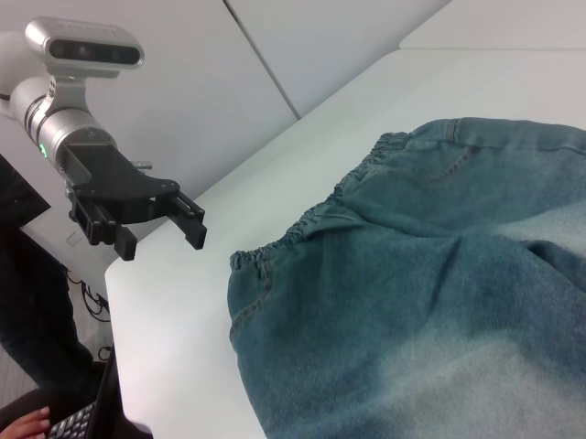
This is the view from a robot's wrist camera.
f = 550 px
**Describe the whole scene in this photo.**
A blue denim item, paler in places, lies on a white tabletop. At the left, a silver robot arm with a camera on top and a black gripper reaches over the table. Below it, at the lower-left edge, part of a person in dark clothing can be seen with a hand near a keyboard.

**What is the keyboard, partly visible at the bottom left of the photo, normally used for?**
It is normally used for typing text and commands into a computer.

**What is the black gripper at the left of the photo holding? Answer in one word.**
Nothing

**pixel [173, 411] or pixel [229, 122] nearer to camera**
pixel [173, 411]

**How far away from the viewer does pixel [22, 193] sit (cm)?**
176.8 cm

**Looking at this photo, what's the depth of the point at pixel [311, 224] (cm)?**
59.1 cm

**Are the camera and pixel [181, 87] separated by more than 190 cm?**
no

